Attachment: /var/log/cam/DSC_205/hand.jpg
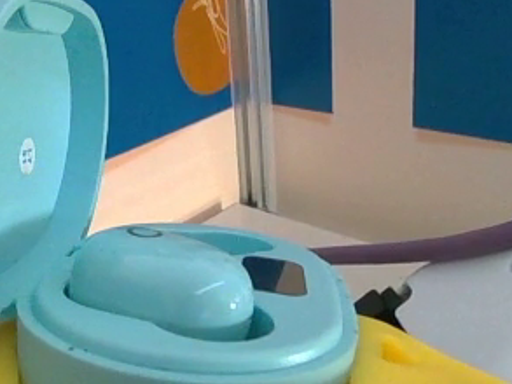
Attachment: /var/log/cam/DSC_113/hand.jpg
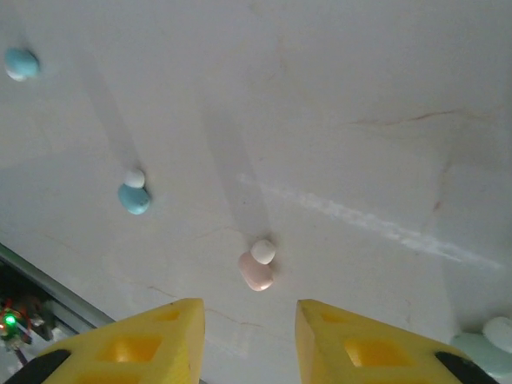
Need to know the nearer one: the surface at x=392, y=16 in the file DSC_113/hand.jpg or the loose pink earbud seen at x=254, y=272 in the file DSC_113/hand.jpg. surface at x=392, y=16 in the file DSC_113/hand.jpg
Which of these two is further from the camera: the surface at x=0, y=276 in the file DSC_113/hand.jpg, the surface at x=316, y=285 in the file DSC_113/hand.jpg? surface at x=0, y=276 in the file DSC_113/hand.jpg
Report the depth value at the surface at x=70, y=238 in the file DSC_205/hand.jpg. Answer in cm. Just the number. 10.4
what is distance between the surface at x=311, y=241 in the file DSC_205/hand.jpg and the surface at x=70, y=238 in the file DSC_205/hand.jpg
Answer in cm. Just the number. 76.5
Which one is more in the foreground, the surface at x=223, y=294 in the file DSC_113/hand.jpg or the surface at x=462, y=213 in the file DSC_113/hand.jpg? surface at x=462, y=213 in the file DSC_113/hand.jpg
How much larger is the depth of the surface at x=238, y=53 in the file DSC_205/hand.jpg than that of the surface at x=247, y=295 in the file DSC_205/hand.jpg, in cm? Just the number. 86.2
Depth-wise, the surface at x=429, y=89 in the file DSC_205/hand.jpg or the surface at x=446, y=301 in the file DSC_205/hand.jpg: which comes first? surface at x=446, y=301 in the file DSC_205/hand.jpg
